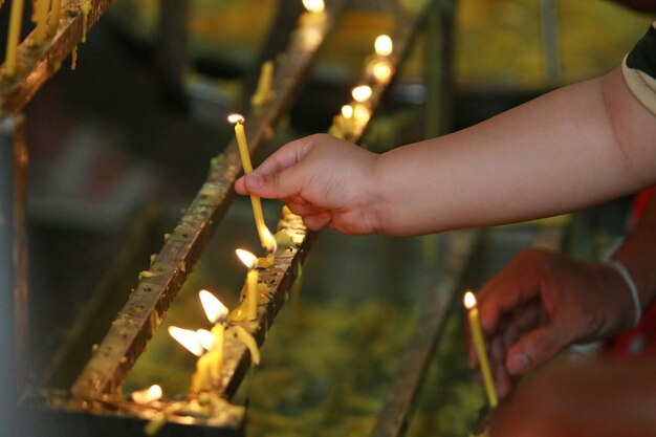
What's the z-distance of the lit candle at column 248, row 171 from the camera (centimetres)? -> I'd say 146.5 centimetres.
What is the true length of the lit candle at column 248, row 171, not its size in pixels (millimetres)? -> around 110 millimetres
